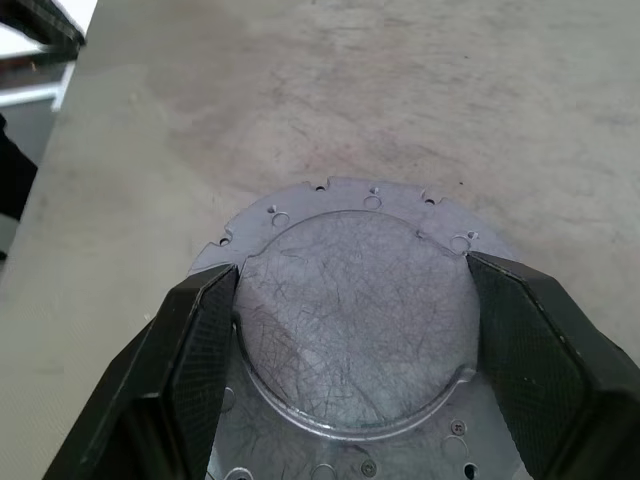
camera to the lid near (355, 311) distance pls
9.5 centimeters.
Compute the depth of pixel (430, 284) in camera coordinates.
9.8 centimeters.
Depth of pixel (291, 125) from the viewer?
18.0 centimeters.
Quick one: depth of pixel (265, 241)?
10.8 centimeters.
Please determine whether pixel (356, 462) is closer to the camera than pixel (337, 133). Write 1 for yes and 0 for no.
1
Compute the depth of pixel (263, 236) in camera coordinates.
10.9 centimeters.
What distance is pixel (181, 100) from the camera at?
19.7 centimeters.
